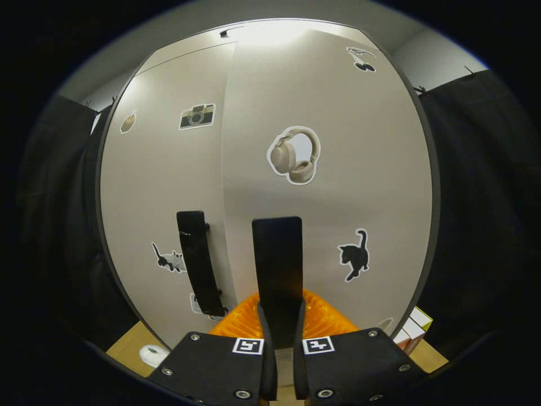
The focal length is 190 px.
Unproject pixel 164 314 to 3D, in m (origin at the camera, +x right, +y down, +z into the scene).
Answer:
(-0.220, 0.253, 0.250)

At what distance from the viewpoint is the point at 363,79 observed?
162mm

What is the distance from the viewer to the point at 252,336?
0.074 m

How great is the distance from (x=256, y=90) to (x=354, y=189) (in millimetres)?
160

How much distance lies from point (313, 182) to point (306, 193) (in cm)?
1.3

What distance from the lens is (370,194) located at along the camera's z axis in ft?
0.572

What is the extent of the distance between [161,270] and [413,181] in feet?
1.334

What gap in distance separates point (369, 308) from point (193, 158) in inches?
13.76

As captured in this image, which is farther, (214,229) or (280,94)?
(214,229)

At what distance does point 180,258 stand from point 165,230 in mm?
52

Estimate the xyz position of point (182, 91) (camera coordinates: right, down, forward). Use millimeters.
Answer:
(-151, -213, 220)

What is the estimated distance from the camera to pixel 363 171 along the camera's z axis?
17.2 cm

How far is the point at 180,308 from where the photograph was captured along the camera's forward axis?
24.7cm

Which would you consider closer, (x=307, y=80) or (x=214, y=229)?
(x=307, y=80)

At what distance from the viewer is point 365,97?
0.540 ft

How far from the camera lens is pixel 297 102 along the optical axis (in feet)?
0.530

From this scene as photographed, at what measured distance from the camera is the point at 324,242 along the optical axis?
17.4 centimetres

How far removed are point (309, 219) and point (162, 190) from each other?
0.690 feet

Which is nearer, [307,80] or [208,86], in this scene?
[307,80]

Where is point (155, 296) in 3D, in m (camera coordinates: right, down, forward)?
(-0.223, 0.199, 0.248)

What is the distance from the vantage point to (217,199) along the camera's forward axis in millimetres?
230
